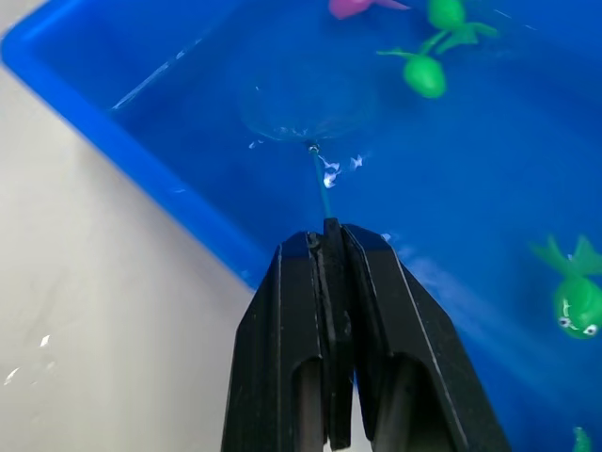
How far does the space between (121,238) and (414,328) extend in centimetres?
17.1

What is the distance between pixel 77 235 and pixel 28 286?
0.034 meters

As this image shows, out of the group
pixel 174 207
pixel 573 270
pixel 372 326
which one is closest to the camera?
pixel 372 326

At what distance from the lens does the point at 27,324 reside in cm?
17.9

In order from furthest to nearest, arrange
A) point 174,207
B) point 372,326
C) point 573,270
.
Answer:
point 573,270
point 174,207
point 372,326

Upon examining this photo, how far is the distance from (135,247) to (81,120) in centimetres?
8.5

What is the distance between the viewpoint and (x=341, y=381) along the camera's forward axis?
0.208 feet

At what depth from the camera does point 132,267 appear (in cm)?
18.4

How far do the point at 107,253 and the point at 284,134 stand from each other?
11.0 cm

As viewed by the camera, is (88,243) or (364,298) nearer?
(364,298)

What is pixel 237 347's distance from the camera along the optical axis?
0.201 ft

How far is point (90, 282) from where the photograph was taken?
0.184m

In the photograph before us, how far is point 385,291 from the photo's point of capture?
0.065 m

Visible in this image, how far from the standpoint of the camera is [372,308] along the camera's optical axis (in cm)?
6.3

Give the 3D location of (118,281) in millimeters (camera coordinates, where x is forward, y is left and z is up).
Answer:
(182, 91, -29)

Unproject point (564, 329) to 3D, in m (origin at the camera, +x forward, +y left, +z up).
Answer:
(0.142, -0.103, -0.041)

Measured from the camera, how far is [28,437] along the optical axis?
6.37 inches

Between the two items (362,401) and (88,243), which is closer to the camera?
(362,401)

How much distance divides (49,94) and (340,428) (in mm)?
133

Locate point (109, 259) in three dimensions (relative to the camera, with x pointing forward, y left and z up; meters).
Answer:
(0.187, 0.098, -0.018)

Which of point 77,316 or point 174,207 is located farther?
point 77,316

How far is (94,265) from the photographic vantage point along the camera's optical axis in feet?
0.612

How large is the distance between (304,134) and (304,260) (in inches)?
4.05
